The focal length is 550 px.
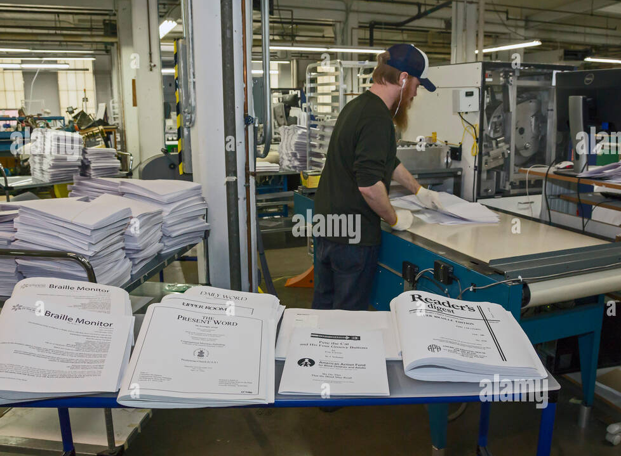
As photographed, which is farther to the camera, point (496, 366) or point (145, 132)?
point (145, 132)

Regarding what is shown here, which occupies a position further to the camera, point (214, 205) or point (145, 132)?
point (145, 132)

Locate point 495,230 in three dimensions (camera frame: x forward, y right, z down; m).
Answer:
(2.35, 0.81, 0.01)

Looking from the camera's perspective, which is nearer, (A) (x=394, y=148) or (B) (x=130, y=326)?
(B) (x=130, y=326)

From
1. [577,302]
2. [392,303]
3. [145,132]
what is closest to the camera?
[392,303]

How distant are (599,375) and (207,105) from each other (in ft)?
7.75

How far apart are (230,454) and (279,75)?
1511 cm

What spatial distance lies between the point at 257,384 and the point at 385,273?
154 cm

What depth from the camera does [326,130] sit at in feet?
15.9

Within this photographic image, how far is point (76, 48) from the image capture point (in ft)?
48.4

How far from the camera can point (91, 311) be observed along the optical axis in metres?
1.23

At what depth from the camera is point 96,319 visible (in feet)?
3.98

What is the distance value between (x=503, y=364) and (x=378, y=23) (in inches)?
455

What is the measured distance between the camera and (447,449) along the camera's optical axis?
2.26 metres

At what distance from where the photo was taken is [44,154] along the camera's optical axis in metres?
5.00

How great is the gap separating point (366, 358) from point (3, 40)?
14.3m

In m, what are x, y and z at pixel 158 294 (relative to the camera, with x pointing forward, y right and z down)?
(2.46, -0.68, 0.30)

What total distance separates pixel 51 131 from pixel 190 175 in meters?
2.51

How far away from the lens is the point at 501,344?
1178mm

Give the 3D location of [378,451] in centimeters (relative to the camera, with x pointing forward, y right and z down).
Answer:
(227, 29, 96)

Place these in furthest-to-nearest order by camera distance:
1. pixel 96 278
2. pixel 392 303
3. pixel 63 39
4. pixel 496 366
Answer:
pixel 63 39 > pixel 96 278 > pixel 392 303 > pixel 496 366

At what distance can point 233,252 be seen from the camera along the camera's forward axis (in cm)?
283

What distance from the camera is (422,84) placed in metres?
2.45
